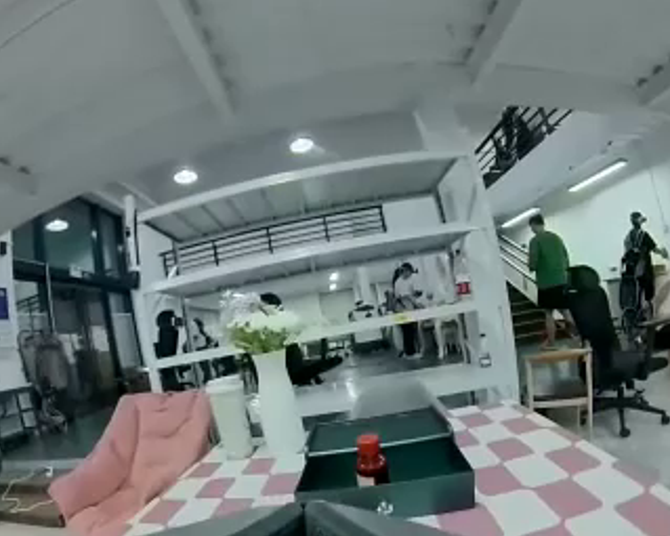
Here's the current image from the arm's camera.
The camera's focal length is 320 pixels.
Prompt: Are the camera and point (158, 421) separated by more than 0.71 m? (Y/N)
Response: Y

Prompt: How far into the scene is point (206, 104), counting from the camera? Round it.
Response: Point (206, 104) sits about 2.4 m away.

Prompt: Of point (248, 282) and point (528, 188), which lies nearer to the camera?
Response: Point (248, 282) is the nearer one.

Prompt: What depth does the camera see point (103, 251) at? Round it.
Response: That's 5.6 m.

